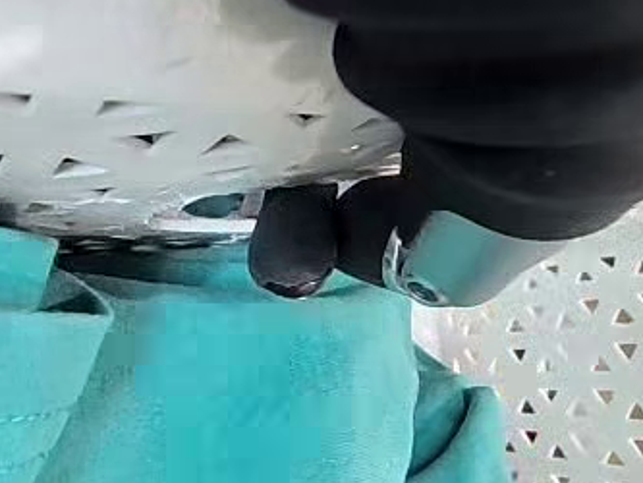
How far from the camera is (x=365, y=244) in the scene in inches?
4.54

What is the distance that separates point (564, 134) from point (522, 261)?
0.116ft

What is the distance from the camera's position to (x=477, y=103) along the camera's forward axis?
63 millimetres

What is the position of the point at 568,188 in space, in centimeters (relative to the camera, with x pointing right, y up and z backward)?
(2.9, 0.7, -7.5)

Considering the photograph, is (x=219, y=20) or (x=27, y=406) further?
(x=27, y=406)

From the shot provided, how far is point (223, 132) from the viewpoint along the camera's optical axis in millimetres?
83

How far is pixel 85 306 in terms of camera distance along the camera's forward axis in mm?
99

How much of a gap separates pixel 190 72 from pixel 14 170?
36mm

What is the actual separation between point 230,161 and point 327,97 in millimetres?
21

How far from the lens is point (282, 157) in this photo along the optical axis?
9.6 cm

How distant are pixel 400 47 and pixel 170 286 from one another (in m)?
0.085

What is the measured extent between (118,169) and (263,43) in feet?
0.110

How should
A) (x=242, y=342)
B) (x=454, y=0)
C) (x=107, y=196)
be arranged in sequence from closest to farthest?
(x=454, y=0)
(x=107, y=196)
(x=242, y=342)

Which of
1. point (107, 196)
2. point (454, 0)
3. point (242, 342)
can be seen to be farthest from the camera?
point (242, 342)

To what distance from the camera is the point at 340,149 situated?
0.098 metres

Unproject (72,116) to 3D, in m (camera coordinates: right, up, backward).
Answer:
(-0.032, 0.016, -0.071)

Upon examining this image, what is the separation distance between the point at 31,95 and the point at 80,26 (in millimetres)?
12

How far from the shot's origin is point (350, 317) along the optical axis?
5.53 inches

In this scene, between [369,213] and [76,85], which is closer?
[76,85]

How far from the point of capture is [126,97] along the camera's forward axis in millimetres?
69

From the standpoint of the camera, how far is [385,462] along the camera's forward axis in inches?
5.31

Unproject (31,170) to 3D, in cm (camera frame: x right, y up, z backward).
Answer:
(-4.5, 1.1, -8.5)

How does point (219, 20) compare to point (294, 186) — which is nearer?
point (219, 20)
